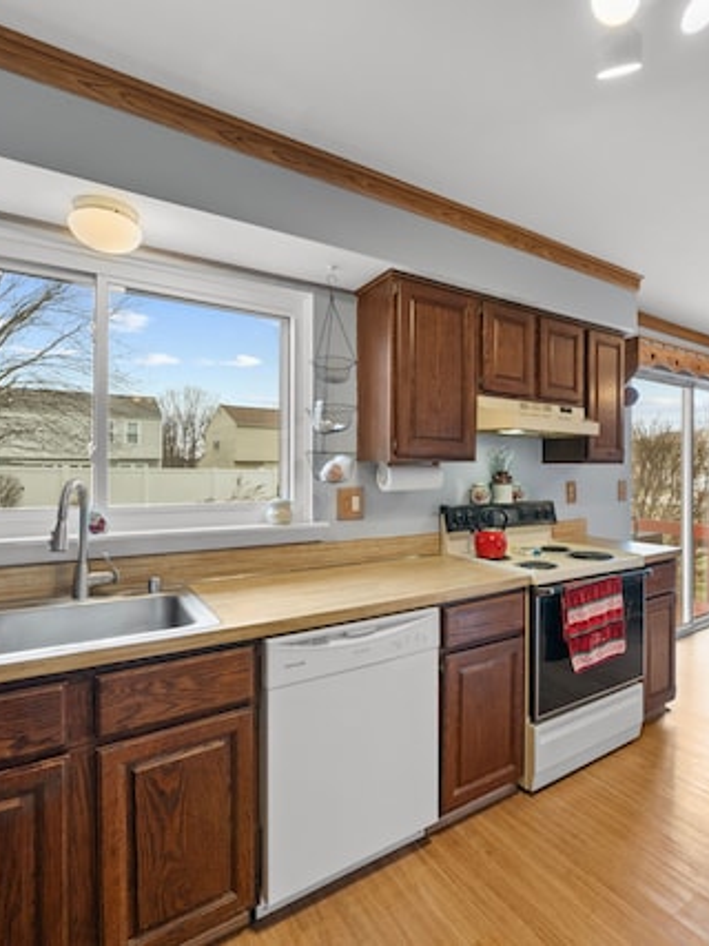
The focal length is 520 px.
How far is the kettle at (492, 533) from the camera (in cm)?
239.1
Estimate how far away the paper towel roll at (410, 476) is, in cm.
225.9
